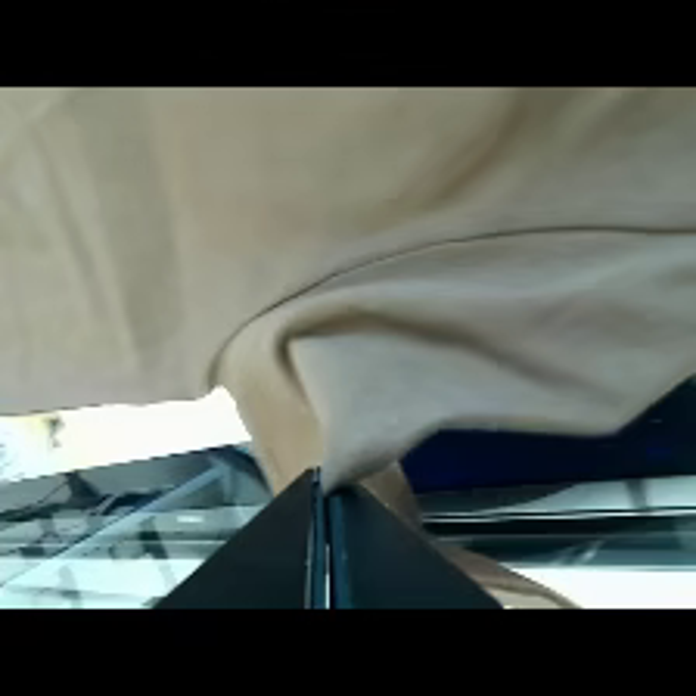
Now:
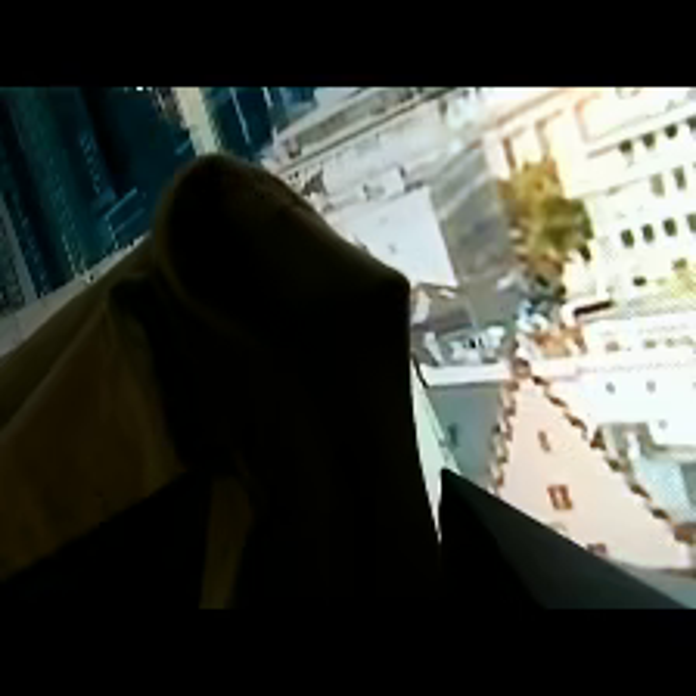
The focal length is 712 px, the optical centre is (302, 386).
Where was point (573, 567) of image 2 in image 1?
on the gripper
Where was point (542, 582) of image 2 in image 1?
on the gripper
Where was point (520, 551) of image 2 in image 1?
on the gripper
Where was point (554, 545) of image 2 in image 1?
on the gripper
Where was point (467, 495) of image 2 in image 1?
on the gripper
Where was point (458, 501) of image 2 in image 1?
on the gripper
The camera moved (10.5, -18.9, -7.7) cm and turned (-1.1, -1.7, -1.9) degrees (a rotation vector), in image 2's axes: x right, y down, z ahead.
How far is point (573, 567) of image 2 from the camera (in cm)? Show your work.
Same point in image 1: it moves with the camera, so can't triangulate
Depth: about 11.5 cm
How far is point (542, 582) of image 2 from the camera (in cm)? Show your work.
Same point in image 1: it moves with the camera, so can't triangulate
Depth: about 11.2 cm
